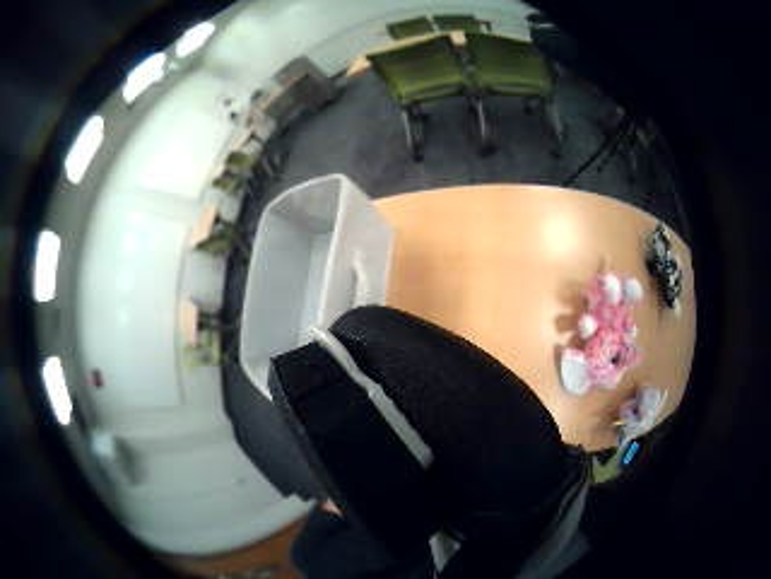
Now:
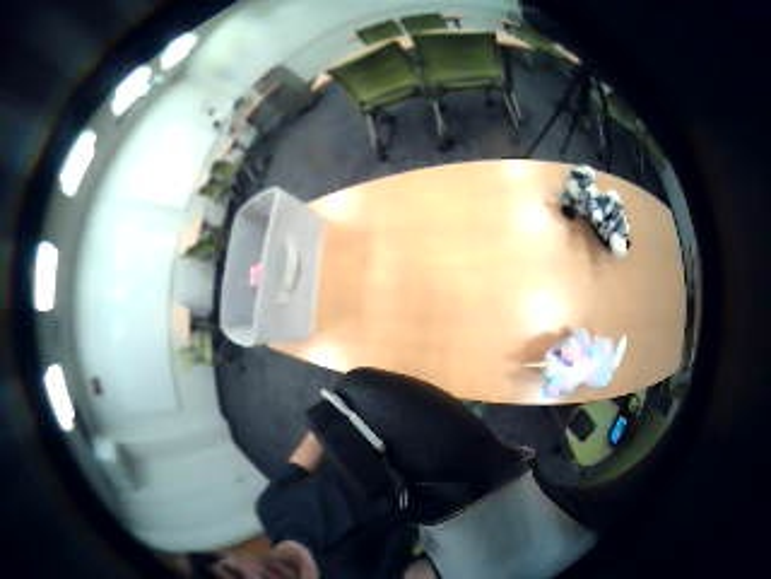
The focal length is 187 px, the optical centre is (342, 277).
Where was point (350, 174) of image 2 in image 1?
[379, 175]
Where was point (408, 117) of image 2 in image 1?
[444, 116]
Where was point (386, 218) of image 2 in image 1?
[481, 243]
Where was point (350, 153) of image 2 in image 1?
[379, 152]
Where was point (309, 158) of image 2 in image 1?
[333, 153]
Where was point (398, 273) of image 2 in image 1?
[495, 319]
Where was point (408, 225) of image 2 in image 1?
[508, 257]
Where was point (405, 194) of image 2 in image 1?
[503, 215]
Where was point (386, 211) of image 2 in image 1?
[480, 234]
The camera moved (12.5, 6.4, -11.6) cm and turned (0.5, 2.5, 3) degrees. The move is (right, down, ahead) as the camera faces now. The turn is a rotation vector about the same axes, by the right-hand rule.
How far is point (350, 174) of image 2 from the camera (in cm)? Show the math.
In image 1: (379, 175)
Lens distortion: too large to triangulate
Depth ≈ 138.7 cm
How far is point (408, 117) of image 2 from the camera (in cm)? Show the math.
In image 1: (444, 116)
Lens distortion: too large to triangulate
Depth ≈ 117.8 cm
